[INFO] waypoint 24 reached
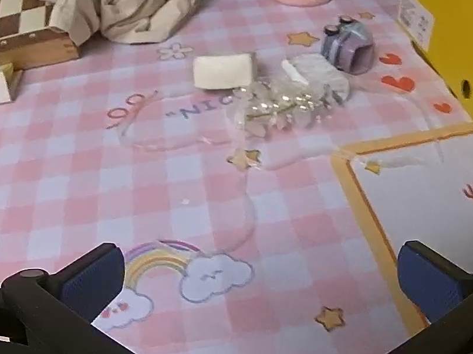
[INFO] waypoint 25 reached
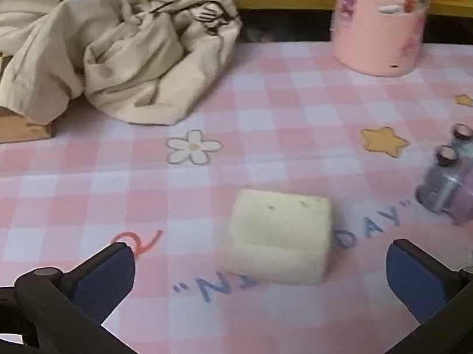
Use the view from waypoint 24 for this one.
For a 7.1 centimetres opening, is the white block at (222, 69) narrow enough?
Yes
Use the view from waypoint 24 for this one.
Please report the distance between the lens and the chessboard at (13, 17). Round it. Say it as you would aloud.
Forty-three centimetres
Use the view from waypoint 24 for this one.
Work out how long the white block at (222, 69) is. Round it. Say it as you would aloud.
Six centimetres
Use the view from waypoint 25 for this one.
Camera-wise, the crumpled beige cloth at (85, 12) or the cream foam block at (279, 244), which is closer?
The cream foam block
